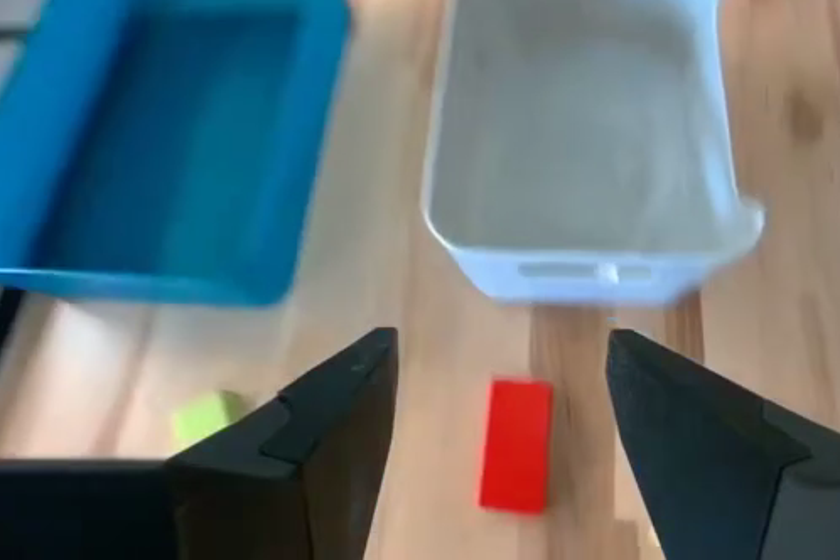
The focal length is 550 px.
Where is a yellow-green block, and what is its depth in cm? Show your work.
Location: (210, 417)
Edges: (173, 433), (240, 397)
Apparent size = √((240 - 173)² + (433 - 397)²) = 76 px
Physical size ≈ 3.9 cm
Distance from the camera = focal length · physical size / apparent size = 550 · 3.9 / 76 = 28.2 cm
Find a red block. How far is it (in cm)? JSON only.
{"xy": [516, 442], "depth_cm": 25.7}
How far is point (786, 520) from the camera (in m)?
0.06
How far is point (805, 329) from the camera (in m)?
0.27
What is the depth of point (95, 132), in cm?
37.6
